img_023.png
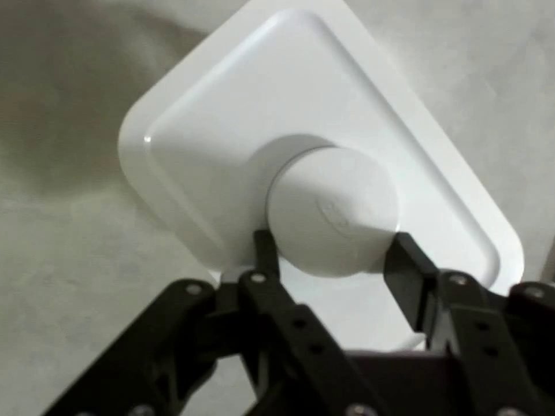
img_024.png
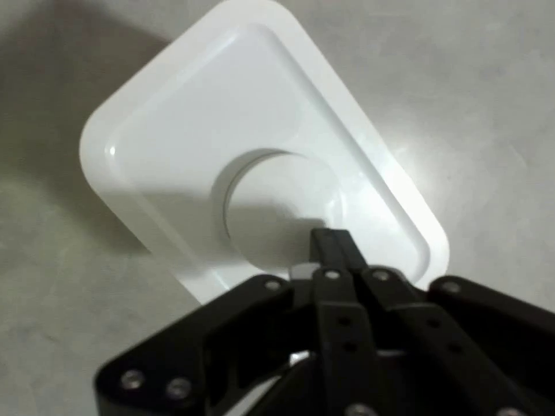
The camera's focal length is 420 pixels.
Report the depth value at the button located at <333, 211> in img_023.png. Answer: about 164 millimetres
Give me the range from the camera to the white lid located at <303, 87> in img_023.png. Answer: about 165 millimetres
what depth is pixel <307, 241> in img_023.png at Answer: about 164 millimetres
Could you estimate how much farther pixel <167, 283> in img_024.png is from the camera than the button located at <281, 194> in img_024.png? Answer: about 171 millimetres
